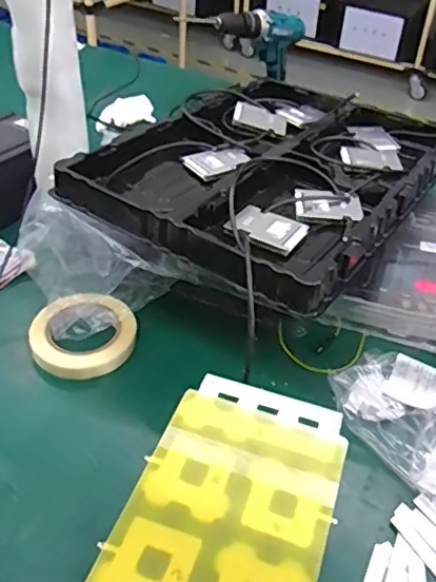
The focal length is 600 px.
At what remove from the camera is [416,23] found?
2.520 m

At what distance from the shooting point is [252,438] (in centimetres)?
47.7

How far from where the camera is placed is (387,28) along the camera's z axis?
256.6cm

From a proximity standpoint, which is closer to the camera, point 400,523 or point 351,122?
point 400,523

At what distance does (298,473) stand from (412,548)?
18.6 cm

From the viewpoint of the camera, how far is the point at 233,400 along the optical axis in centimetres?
50.2

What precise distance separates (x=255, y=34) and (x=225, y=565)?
90.0 cm

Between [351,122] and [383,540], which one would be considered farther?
[351,122]

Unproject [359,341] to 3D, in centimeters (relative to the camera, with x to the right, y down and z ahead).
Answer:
(17.7, 6.0, 73.1)

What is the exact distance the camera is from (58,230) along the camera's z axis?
718mm

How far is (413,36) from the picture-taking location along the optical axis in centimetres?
254.6

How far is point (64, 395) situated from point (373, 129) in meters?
0.574

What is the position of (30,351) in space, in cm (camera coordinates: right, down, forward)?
(-20.9, 6.6, 70.0)

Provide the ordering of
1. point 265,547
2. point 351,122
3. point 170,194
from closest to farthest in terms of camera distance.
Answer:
point 265,547 → point 170,194 → point 351,122

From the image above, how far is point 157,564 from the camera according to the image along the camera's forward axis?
0.400m

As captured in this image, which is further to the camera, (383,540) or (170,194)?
(170,194)

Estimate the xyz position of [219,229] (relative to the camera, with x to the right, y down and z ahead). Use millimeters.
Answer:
(3, -71, 672)

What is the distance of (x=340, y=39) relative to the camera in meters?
2.640

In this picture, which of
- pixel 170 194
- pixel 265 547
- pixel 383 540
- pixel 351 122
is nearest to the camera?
pixel 265 547

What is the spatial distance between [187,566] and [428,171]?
1.834 feet

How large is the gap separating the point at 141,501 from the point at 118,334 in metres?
0.301

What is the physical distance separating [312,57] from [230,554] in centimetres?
264.3

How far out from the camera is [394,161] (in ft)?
2.630
